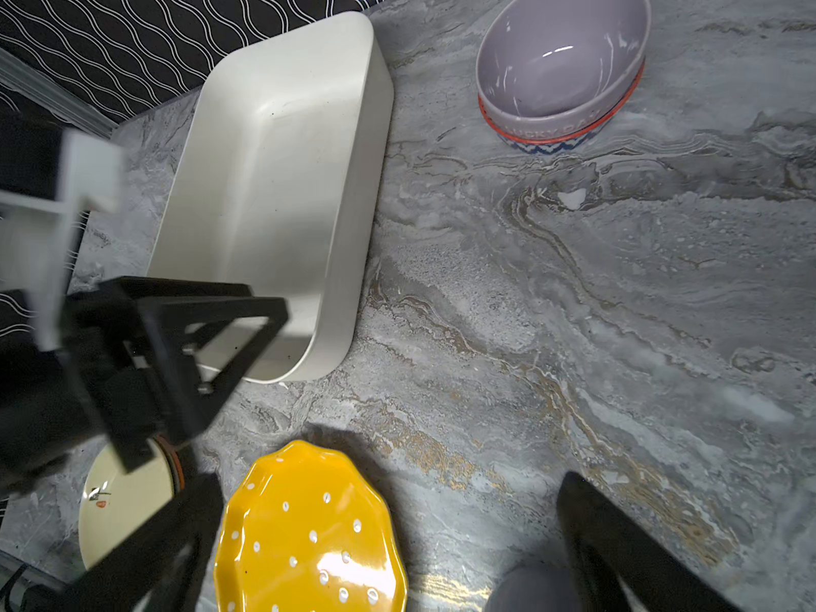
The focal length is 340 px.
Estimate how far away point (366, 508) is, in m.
0.290
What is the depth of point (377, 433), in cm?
31.8
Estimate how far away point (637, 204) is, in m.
0.274
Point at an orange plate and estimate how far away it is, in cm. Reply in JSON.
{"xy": [305, 555], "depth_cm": 30.7}
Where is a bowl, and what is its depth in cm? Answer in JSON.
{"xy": [560, 56], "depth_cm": 29.0}
